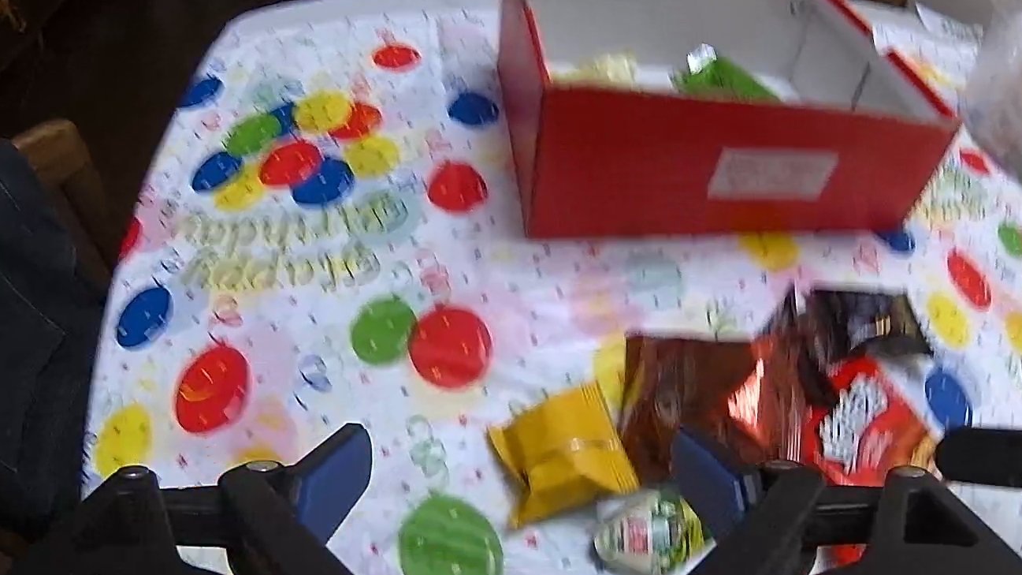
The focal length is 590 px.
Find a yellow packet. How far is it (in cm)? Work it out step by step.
Position in the image: (566, 458)
Endpoints: (508, 469), (617, 435)
Apparent size = sqrt((617 - 508)^2 + (469 - 435)^2) = 114 px
Physical size: about 4.9 cm
Distance = focal length * physical size / apparent size = 590 * 4.9 / 114 = 25.4 cm
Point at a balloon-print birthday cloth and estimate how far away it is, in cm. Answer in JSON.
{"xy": [329, 259], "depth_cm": 32.9}
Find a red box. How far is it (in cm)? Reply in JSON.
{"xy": [859, 135], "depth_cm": 29.2}
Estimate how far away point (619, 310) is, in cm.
31.7
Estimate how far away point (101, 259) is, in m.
0.50
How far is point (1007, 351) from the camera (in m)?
0.31
